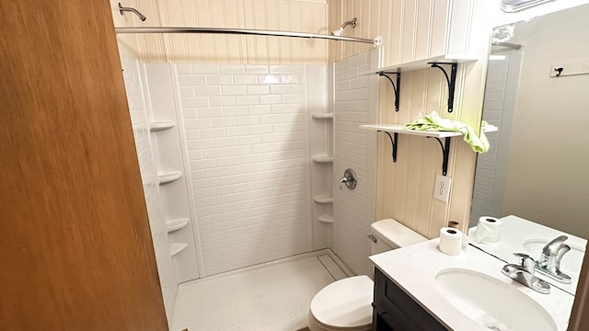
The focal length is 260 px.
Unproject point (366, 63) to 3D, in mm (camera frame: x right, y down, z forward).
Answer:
(492, -692, 1790)

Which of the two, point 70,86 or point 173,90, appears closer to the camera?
point 70,86

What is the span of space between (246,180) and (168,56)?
1138 mm

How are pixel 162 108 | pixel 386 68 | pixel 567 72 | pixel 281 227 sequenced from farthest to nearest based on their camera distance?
pixel 281 227 → pixel 162 108 → pixel 386 68 → pixel 567 72

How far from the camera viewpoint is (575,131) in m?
0.86

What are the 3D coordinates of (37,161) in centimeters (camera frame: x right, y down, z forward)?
(-46, -1, 47)

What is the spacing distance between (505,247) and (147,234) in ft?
4.60

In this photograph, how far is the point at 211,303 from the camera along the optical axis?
6.97 feet

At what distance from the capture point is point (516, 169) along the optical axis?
1.05 m

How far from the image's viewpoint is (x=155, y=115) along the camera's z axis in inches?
78.5

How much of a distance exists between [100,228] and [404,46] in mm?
1608

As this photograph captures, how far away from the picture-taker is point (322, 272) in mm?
2455

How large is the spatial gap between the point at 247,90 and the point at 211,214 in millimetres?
1110

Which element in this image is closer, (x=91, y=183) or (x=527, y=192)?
(x=91, y=183)

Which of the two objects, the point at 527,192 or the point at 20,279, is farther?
the point at 527,192

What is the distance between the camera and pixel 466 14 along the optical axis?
3.74 ft

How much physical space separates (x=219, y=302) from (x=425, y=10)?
242 cm

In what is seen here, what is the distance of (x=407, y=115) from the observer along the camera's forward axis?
1.52 m

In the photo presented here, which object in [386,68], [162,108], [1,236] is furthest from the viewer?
[162,108]

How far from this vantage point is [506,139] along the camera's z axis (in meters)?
1.07

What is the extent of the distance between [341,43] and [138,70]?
1.51 metres

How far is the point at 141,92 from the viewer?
182 centimetres

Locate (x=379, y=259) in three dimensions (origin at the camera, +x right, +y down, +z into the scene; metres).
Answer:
(0.38, 0.42, 1.17)
